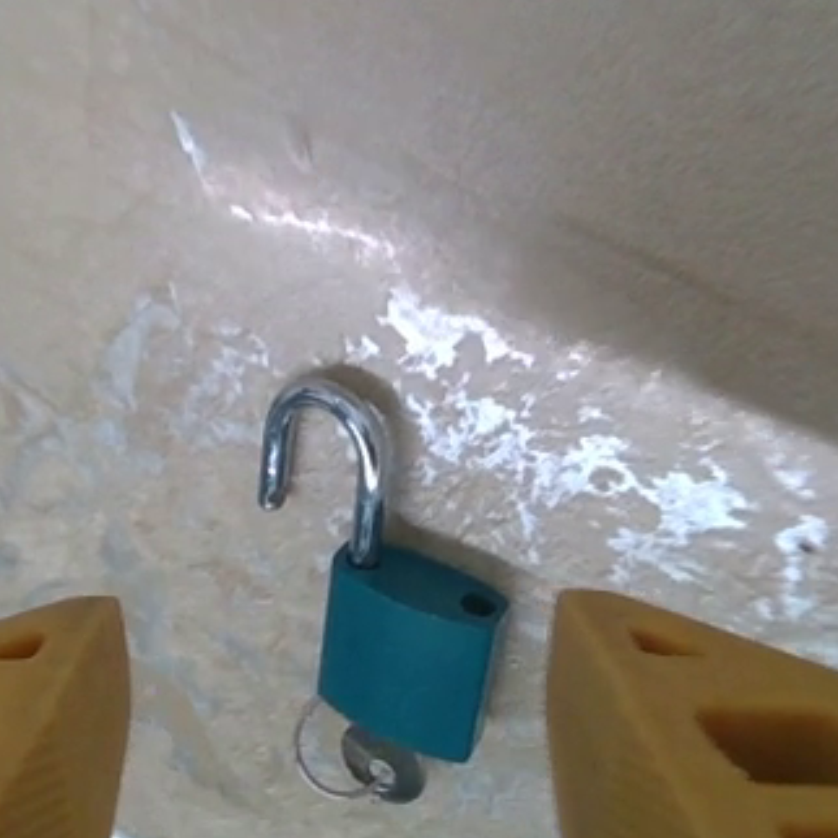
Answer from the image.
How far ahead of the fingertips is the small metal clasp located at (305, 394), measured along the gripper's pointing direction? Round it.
5 centimeters
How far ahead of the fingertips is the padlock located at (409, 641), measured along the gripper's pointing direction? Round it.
3 centimeters
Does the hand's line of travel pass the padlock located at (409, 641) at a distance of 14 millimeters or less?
no
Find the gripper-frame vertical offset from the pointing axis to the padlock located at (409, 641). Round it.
down: 3 centimeters
